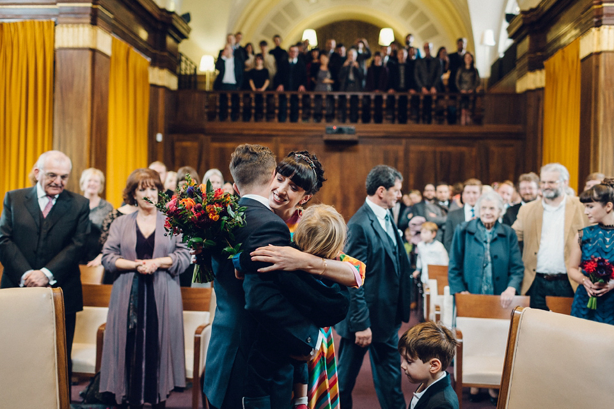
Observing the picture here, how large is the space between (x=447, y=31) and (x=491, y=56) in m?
2.16

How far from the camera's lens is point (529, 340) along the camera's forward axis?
177 cm

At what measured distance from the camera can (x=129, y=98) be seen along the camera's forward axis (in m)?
7.86

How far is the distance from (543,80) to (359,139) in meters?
3.27

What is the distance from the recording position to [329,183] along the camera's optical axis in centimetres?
896

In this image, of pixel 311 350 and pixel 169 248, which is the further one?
pixel 169 248

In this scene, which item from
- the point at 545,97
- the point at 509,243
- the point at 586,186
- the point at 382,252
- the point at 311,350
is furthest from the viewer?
the point at 545,97

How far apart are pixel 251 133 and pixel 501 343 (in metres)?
6.38

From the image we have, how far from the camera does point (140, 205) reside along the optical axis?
3133 mm

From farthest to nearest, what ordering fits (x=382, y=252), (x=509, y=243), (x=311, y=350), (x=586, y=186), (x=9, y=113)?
(x=9, y=113) → (x=586, y=186) → (x=509, y=243) → (x=382, y=252) → (x=311, y=350)

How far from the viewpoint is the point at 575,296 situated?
3.17 metres

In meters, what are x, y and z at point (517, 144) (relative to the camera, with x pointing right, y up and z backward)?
(3.71, 1.05, -8.83)

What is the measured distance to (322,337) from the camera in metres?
2.04

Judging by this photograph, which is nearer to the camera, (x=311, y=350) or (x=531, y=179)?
(x=311, y=350)

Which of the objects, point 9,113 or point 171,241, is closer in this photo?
point 171,241

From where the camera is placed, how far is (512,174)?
351 inches

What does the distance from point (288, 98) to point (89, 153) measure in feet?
11.9

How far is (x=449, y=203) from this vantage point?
7.09m

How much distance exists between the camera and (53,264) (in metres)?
3.06

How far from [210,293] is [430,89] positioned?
6900 mm

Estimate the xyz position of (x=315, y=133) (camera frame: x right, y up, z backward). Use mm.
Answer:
(153, 1262, -8867)

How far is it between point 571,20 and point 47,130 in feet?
24.5

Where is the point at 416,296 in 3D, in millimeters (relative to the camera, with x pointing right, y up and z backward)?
(1451, -1214, -6629)
